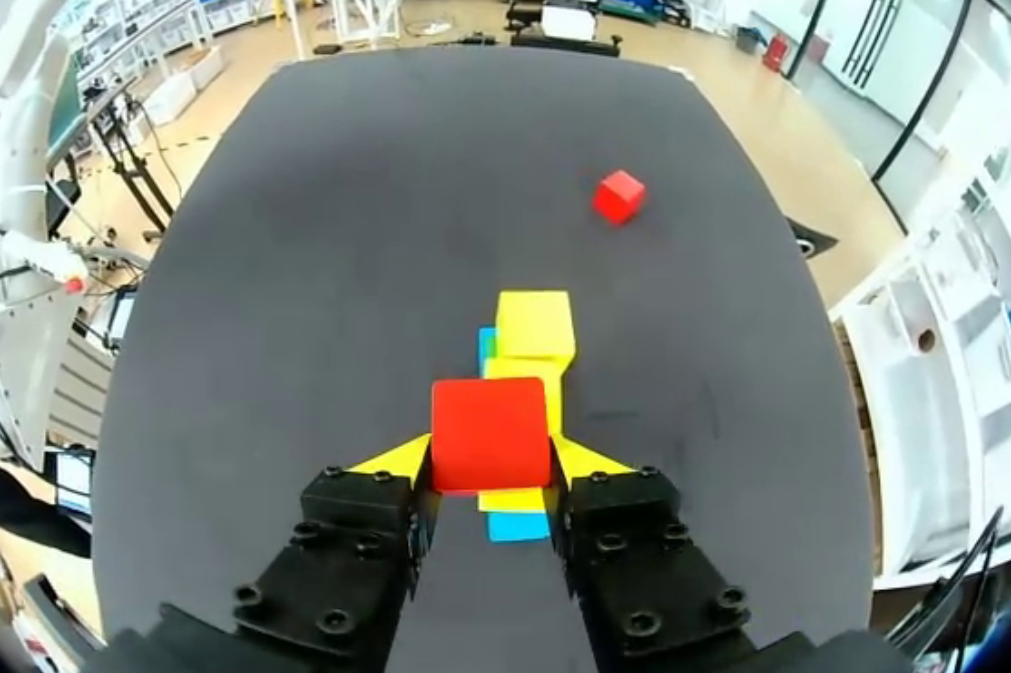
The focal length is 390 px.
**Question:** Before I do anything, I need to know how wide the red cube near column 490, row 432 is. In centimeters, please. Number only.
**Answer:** 3.3

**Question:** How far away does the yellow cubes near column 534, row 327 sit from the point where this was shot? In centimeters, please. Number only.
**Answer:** 15.6

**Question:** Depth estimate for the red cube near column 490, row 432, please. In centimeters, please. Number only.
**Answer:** 10.0

